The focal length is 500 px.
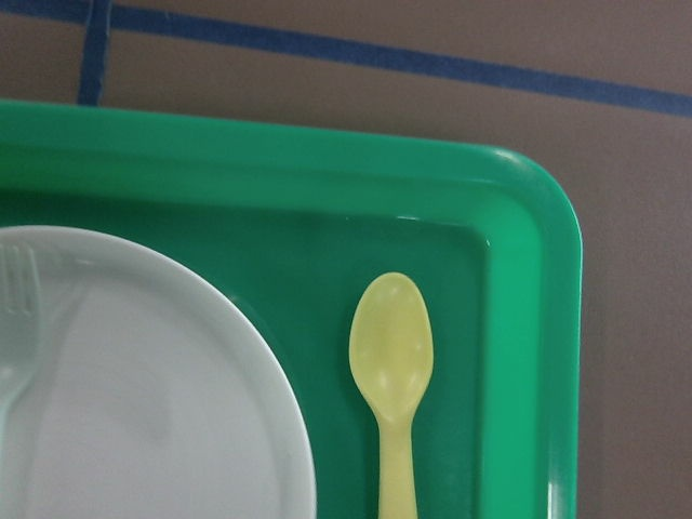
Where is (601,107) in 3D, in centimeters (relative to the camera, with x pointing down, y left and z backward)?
(-7.0, -11.5, -22.6)

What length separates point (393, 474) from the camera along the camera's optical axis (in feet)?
0.65

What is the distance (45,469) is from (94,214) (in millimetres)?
95

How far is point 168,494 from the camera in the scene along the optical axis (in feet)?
0.61

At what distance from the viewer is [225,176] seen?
181mm

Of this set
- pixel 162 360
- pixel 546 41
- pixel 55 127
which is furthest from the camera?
pixel 546 41

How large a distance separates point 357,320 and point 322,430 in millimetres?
45

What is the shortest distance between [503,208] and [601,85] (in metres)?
0.09

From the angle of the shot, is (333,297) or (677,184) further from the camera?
(677,184)

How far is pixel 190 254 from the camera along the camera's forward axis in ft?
0.65

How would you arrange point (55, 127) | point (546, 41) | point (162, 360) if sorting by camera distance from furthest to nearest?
point (546, 41) > point (162, 360) > point (55, 127)

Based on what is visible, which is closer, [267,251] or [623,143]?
[267,251]

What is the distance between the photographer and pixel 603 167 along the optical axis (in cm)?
22.5

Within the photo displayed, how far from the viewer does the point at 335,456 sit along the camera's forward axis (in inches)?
7.77

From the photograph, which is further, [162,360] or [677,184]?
[677,184]

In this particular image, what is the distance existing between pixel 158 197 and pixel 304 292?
67 mm

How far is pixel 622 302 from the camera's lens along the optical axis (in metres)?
0.22

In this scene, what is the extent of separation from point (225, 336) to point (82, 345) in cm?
5.3

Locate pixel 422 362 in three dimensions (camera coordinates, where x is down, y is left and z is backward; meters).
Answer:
(0.041, -0.031, -0.201)

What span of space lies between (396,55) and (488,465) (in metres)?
0.17

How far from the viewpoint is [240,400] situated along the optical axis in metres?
0.19

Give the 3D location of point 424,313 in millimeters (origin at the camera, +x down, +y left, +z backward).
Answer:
(21, -32, -203)

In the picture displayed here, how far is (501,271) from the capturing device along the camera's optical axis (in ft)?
0.67
